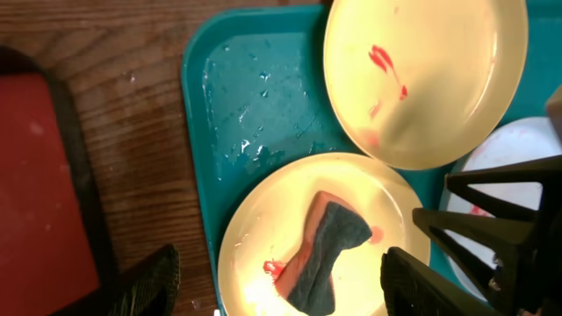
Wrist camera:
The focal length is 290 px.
To be level with the tray @ x=262, y=122, the gripper must still advance 151 millimetres.
From the fingertips, the distance to the sponge @ x=336, y=228 comes to 137 millimetres.
The lateral offset of the tray @ x=262, y=122 from the gripper fingertips is 16 millimetres left.
